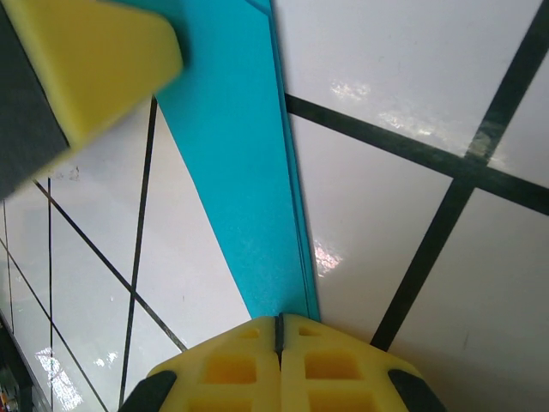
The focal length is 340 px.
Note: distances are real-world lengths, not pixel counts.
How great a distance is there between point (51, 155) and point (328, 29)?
0.235 ft

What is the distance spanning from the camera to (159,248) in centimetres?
13.1

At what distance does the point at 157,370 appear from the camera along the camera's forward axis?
0.065m

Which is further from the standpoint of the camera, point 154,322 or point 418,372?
point 154,322

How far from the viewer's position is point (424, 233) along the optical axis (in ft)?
0.219

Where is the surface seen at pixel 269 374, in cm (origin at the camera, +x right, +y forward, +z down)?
(-0.1, 6.2, 3.0)

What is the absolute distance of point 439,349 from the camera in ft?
0.225

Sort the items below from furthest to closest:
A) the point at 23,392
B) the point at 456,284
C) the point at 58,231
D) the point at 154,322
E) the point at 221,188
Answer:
the point at 23,392
the point at 58,231
the point at 154,322
the point at 221,188
the point at 456,284

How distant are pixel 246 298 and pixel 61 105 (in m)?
0.070

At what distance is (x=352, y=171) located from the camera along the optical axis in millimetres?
74

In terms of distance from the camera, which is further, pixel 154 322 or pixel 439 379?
pixel 154 322

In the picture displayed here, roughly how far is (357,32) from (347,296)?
0.190 ft

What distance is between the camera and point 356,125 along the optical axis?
72 millimetres

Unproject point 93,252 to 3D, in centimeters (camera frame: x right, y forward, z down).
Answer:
(-9.3, 17.4, 2.2)

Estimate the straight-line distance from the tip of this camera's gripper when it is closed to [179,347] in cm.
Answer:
6.1

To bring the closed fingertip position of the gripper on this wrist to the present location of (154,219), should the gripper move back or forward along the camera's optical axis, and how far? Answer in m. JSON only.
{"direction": "forward", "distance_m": 0.037}

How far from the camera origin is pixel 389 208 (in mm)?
70

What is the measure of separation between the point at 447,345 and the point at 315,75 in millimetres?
64

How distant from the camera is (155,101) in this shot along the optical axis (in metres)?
0.117

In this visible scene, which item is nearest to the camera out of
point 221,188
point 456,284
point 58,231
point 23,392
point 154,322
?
point 456,284

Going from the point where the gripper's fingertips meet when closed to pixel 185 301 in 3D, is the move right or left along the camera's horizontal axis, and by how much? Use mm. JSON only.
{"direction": "left", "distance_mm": 35}

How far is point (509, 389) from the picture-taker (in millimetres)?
61

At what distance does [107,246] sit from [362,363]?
0.137 m

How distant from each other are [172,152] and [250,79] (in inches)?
1.68

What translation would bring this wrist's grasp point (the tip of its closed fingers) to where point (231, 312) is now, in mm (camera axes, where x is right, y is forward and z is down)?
(-16, 17, -1)

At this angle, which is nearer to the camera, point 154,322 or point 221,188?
point 221,188

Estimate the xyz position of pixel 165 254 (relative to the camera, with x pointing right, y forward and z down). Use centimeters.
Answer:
(-4.1, 12.9, 1.7)
